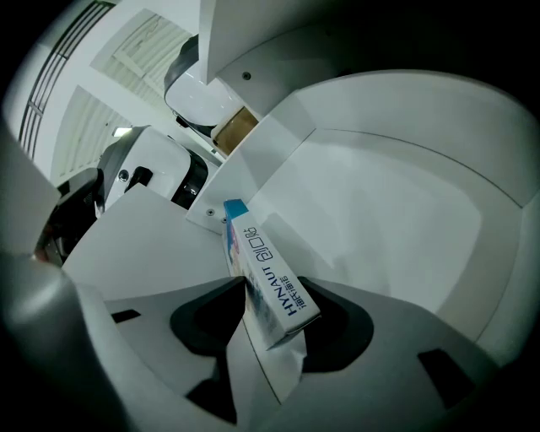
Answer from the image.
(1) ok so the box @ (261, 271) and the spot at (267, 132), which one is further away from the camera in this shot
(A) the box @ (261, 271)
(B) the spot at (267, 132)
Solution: (B) the spot at (267, 132)
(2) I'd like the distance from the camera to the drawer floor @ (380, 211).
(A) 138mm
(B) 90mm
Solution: (B) 90mm
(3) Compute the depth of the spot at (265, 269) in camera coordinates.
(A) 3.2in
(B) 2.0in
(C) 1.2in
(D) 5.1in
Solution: (A) 3.2in
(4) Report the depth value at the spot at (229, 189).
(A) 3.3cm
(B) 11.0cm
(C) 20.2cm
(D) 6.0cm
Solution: (C) 20.2cm
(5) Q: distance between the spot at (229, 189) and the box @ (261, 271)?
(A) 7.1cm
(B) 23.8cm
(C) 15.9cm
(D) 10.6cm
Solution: (C) 15.9cm
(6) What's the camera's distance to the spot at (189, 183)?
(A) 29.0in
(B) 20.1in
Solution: (B) 20.1in
